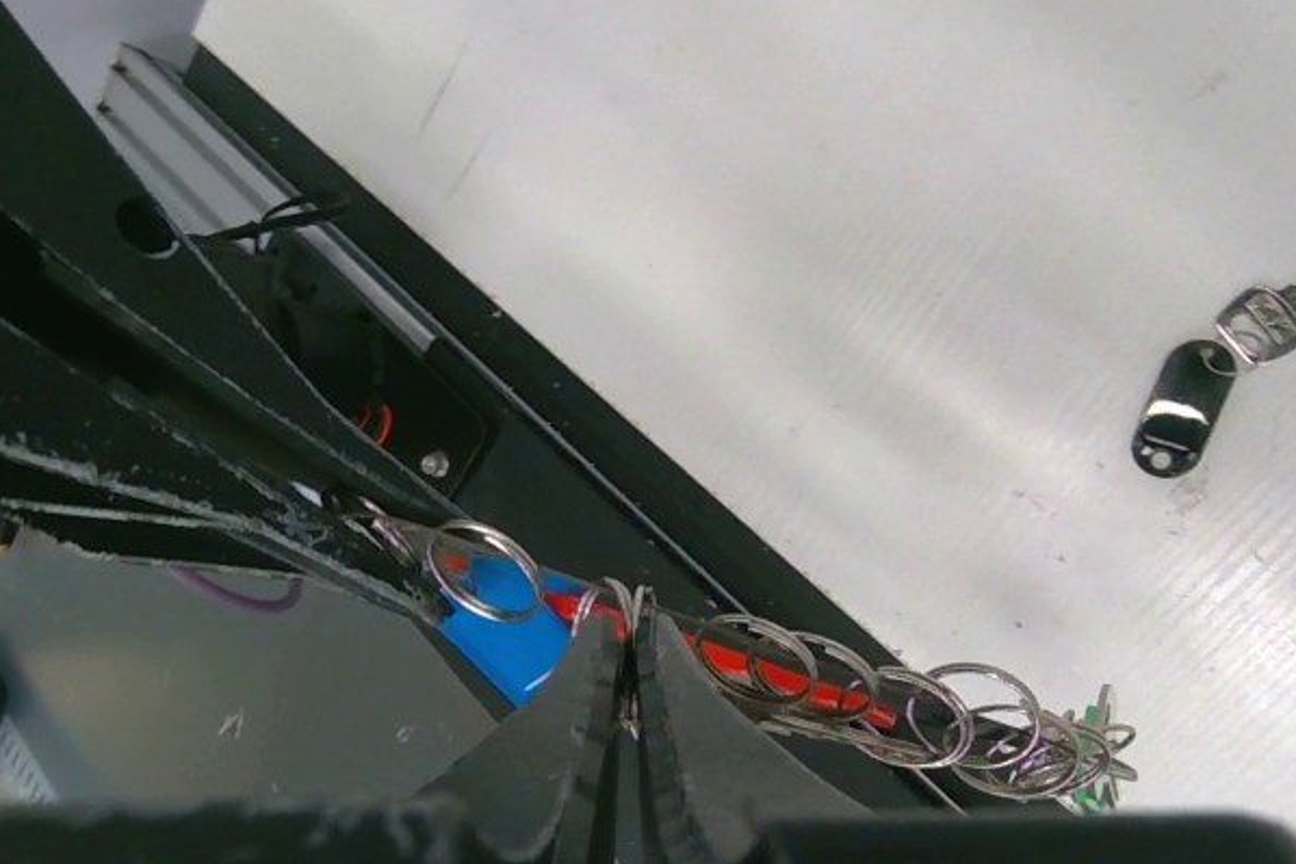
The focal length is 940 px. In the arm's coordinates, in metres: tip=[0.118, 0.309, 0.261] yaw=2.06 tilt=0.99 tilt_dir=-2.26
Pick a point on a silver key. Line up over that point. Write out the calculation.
Silver key: at (1264, 332)
Where the gripper would land: (952, 561)
Gap right in the image: about 0.102 m
Gap up in the image: about 0.078 m
Image right, in the arm's axes = (cos(yaw), sin(yaw)) = (cos(2.06), sin(2.06)) = (-0.470, 0.883)
Image up, in the arm's axes = (-sin(yaw), cos(yaw)) = (-0.883, -0.470)
Move = gap right * image right + gap up * image up = 0.102 * (-0.470, 0.883) + 0.078 * (-0.883, -0.470) = (-0.117, 0.053) m
New position = tip + move = (0.118, 0.309) + (-0.117, 0.053) = (0.001, 0.362) m
Distance to move = sqrt((-0.117)^2 + 0.053^2) = 0.128 m
Lined up already (within 0.02 m)? 0.128 >= 0.02, so no
